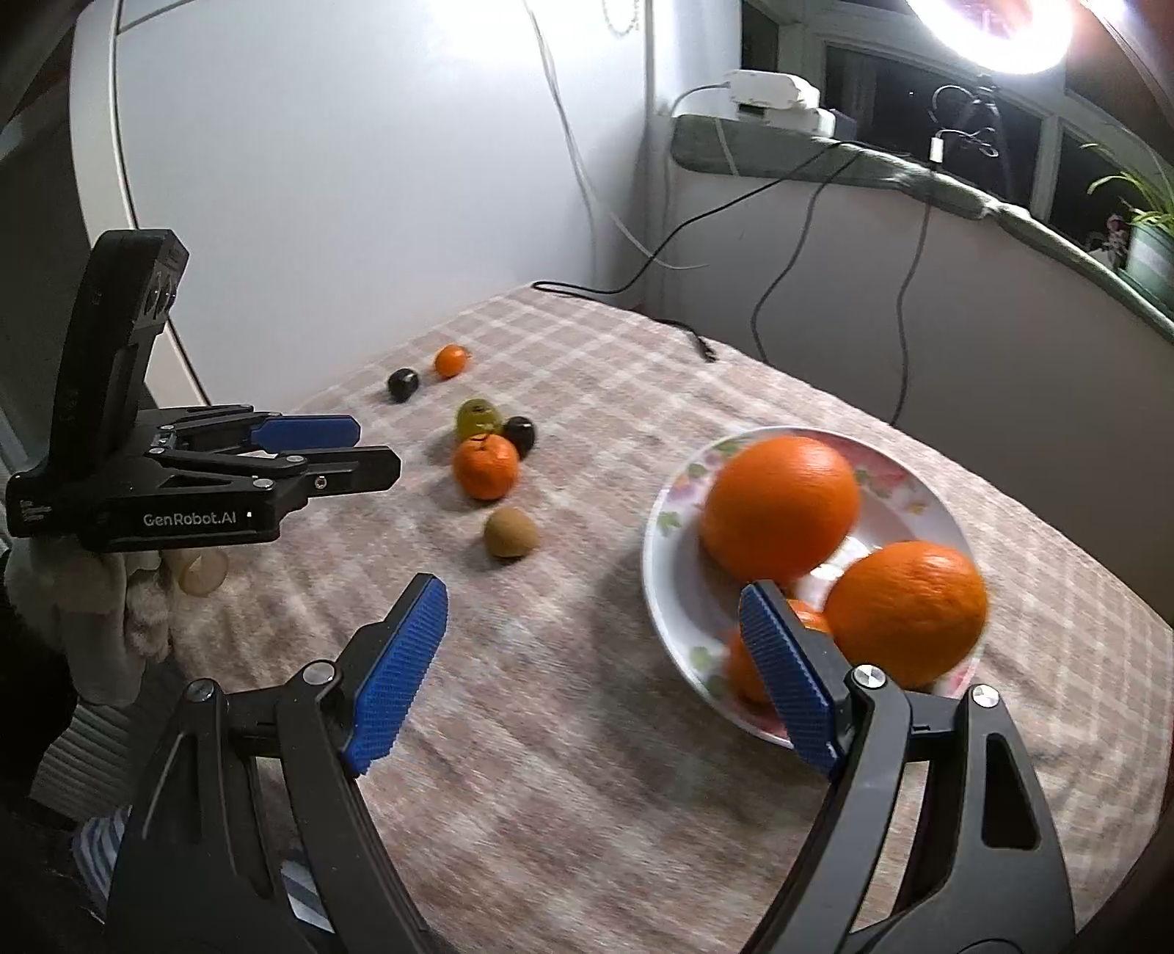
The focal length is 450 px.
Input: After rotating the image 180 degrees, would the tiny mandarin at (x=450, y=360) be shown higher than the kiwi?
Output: no
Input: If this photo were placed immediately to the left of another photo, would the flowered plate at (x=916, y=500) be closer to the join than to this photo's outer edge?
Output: yes
